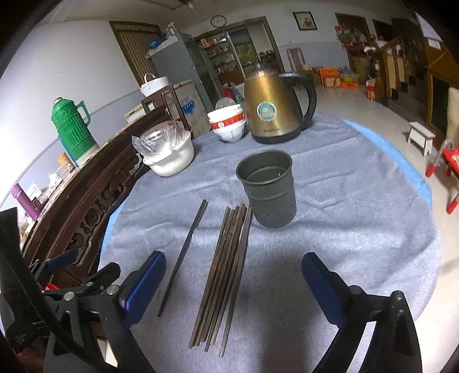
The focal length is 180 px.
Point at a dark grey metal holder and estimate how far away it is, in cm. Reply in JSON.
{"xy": [268, 195], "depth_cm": 22.6}
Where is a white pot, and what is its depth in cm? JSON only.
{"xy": [172, 161], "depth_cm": 49.2}
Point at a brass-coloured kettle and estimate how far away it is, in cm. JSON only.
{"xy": [272, 106], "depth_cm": 38.9}
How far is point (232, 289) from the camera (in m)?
0.226
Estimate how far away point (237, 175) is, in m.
0.240
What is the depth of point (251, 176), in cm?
27.1
